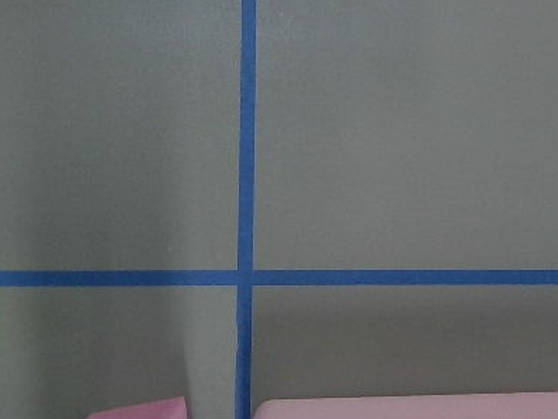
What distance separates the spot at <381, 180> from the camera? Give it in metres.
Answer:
0.437 metres
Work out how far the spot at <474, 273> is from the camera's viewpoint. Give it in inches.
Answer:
17.2 inches
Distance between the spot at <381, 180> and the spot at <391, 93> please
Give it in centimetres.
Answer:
6.0 centimetres
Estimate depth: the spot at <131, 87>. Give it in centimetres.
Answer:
43.3 centimetres
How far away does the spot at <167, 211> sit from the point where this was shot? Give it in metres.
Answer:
0.432 metres
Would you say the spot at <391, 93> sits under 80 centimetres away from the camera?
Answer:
yes
